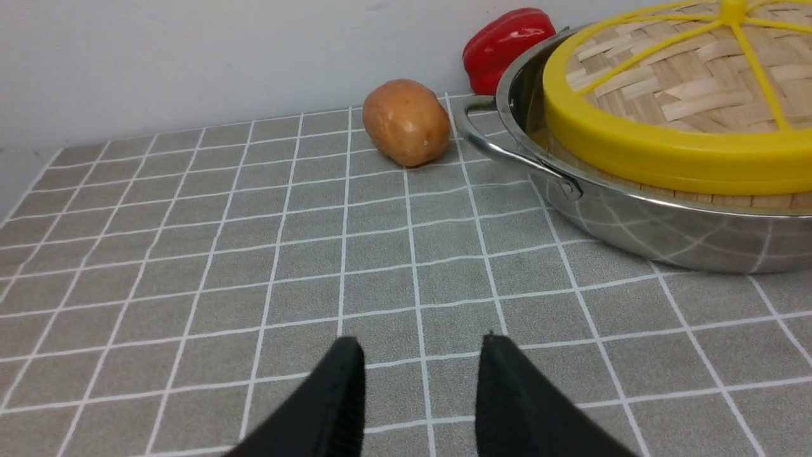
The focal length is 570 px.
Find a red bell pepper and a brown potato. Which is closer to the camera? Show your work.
Red bell pepper: at (520, 29), depth ≈ 47.5 cm
Brown potato: at (407, 124), depth ≈ 42.0 cm
Compare the depths: 42.0 < 47.5
Answer: brown potato
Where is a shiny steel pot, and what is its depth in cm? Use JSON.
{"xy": [683, 233], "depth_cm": 28.1}
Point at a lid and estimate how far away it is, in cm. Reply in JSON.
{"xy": [677, 81], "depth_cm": 29.9}
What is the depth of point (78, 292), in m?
0.387
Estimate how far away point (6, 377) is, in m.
0.334
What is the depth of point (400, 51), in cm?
53.1
